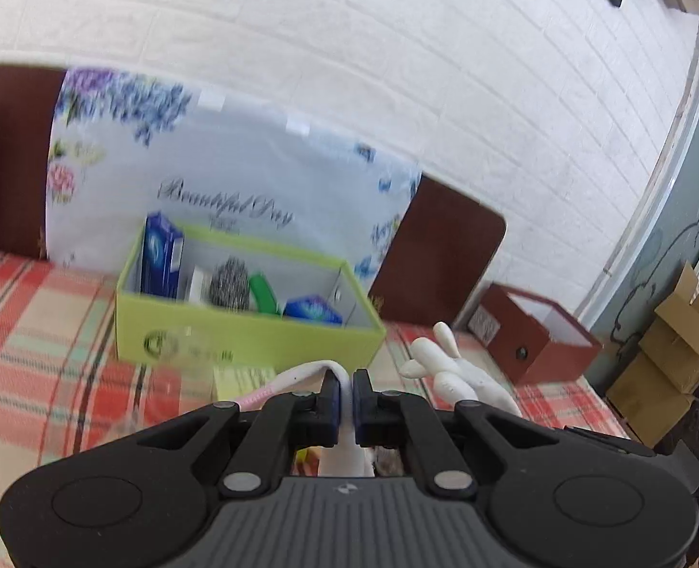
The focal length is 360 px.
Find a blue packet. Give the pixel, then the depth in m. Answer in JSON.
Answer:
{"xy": [311, 309], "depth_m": 0.420}

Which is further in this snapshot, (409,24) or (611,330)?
(611,330)

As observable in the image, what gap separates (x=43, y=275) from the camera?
333 millimetres

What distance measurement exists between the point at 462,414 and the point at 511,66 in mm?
558

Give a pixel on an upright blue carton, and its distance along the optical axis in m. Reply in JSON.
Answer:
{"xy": [159, 258], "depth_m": 0.351}

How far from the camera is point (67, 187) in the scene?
322 mm

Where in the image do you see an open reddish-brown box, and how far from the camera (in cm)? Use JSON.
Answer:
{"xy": [534, 345], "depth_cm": 55.3}

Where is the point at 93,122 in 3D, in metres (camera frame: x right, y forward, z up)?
(-0.290, 0.298, 0.186)

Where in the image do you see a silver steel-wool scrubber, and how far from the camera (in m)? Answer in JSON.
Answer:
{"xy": [229, 285], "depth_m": 0.368}

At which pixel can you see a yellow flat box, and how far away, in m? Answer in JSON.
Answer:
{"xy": [241, 379], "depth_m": 0.331}

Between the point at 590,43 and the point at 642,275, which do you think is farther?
the point at 642,275

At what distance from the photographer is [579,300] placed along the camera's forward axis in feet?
2.813

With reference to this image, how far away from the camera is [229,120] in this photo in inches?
14.24

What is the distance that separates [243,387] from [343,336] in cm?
11.5

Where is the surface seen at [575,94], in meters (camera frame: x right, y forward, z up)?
(0.418, 0.495, 0.354)

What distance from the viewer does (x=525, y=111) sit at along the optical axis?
0.491 m

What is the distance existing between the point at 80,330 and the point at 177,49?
1.094 feet

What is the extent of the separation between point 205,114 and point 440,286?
0.455 m

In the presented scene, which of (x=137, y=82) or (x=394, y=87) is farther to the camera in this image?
(x=394, y=87)

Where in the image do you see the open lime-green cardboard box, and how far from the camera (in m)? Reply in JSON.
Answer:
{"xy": [236, 335], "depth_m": 0.325}

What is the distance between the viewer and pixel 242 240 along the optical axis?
441 mm

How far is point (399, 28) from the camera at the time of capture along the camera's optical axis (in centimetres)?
37.2

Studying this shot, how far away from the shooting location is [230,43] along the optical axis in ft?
1.077
